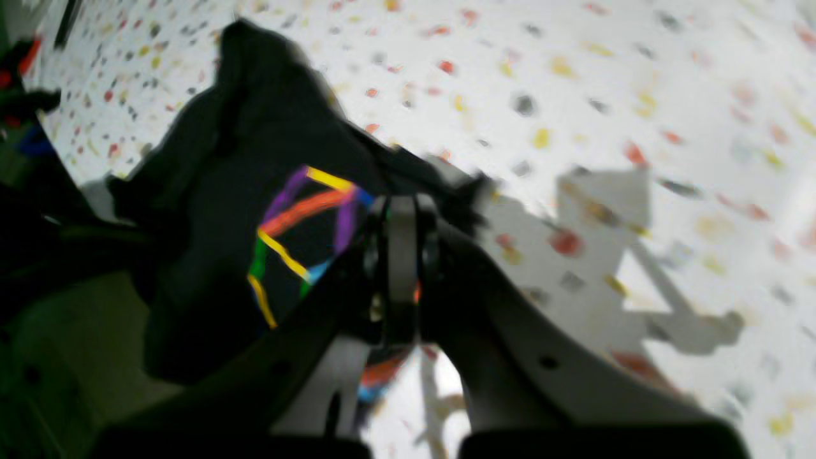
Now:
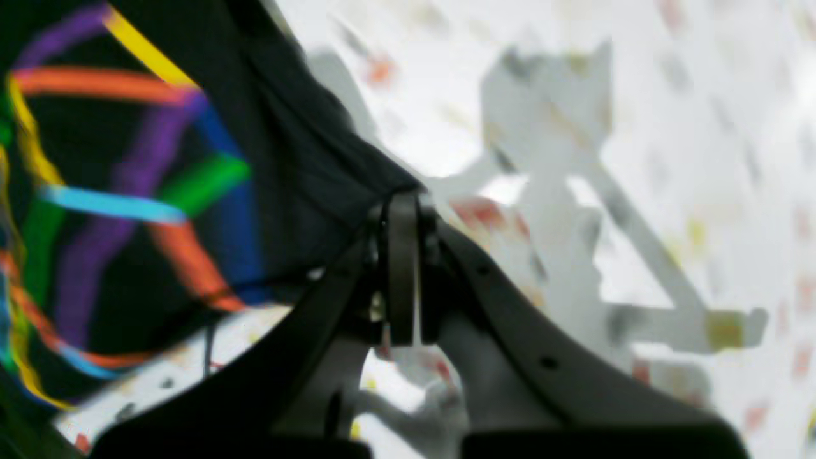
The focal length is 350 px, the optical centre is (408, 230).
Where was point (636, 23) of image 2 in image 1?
[741, 272]
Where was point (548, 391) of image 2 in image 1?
on the gripper
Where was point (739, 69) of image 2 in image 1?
[813, 318]
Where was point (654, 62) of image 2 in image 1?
[752, 300]
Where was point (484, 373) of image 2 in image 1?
on the gripper
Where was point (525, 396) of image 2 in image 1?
on the gripper
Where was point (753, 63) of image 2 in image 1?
out of view
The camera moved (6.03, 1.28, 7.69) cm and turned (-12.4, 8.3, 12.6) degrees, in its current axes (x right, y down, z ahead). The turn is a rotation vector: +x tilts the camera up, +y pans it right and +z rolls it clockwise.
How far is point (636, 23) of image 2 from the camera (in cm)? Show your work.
In image 1: (741, 272)
Lens distortion: small
With the camera's turn undone = (741, 272) rotated by (12.4, -8.3, -12.6) degrees = (654, 134)
Shift in y = 134 − 23 = 111 px
Pixels from centre = 134 − 230 = -96 px
Depth = (focal length × move down − pixels from centre × move ahead) / shift = (350 × 1.28 − (-96) × 7.69) / 111 = (448 − (-738.24)) / 111 = 1186.24 / 111 = 10.7 cm
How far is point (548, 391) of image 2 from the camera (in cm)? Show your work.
In image 1: it moves with the camera, so can't triangulate
Depth ≈ 5.2 cm
